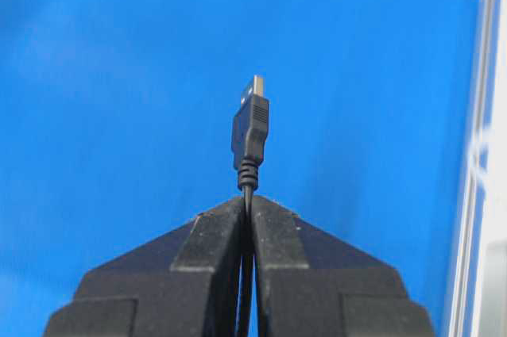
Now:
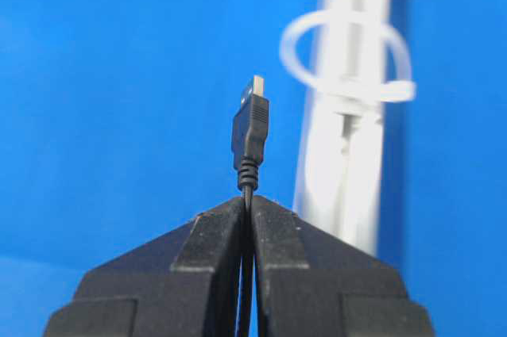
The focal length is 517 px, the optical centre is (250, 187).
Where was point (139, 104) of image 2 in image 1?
[279, 170]
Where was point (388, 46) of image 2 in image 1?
out of view
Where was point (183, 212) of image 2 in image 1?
hidden
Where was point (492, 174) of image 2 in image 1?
out of view
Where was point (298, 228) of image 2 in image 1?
on the gripper
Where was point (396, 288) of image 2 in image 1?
on the gripper
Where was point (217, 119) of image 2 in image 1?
[361, 198]
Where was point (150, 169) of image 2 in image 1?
hidden
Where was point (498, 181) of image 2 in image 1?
out of view
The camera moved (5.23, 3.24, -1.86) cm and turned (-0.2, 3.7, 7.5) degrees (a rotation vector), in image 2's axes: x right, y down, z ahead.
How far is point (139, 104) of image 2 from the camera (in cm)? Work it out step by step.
In image 1: (279, 170)
Lens distortion: small
Corrected for the turn = (279, 170) rotated by (0.2, -3.7, -7.5) degrees = (243, 167)
Disparity in x = 243 - 139 = 104 px
Pixels from centre = 243 - 250 = -7 px
Depth = (focal length · move right - pixels from centre · move ahead) / disparity = (517 · 5.23 - (-7) · (-1.86)) / 104 = (2703.91 - 13.02) / 104 = 2690.89 / 104 = 25.9 cm
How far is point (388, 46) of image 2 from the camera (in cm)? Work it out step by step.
In image 1: out of view, so can't triangulate
Depth by eye ≈ 28.1 cm
